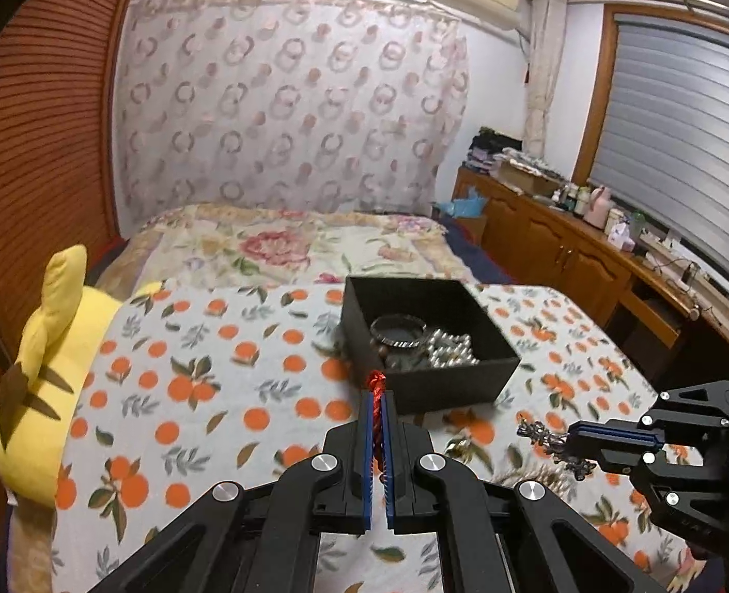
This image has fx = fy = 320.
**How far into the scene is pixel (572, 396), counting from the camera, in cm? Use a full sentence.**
From the lens, pixel (572, 396) is about 28.7 centimetres away.

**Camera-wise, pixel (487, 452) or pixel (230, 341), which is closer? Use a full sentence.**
Of pixel (487, 452) and pixel (230, 341), the camera is closer to pixel (487, 452).

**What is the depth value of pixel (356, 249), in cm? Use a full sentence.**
Pixel (356, 249) lies at roughly 117.7 centimetres from the camera.

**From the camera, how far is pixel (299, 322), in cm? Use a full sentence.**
In camera coordinates, pixel (299, 322) has a depth of 32.7 centimetres.

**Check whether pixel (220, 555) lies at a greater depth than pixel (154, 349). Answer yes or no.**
no

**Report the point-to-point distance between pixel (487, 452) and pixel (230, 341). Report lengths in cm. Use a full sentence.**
The direct distance between pixel (487, 452) and pixel (230, 341) works out to 25.2 centimetres.

